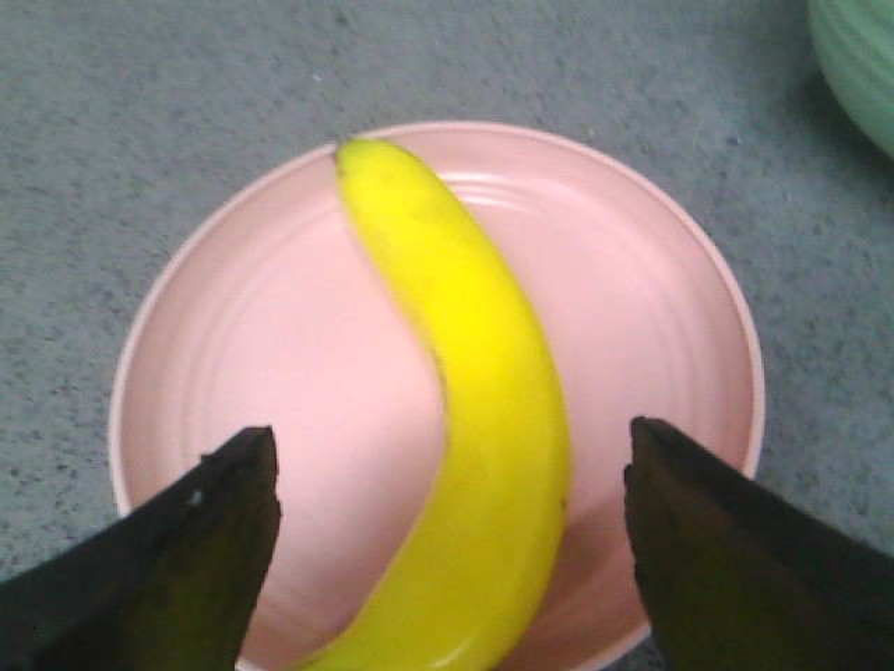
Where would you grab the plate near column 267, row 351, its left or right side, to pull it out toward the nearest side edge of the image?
Left.
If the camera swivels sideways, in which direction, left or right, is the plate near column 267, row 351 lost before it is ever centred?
Right.
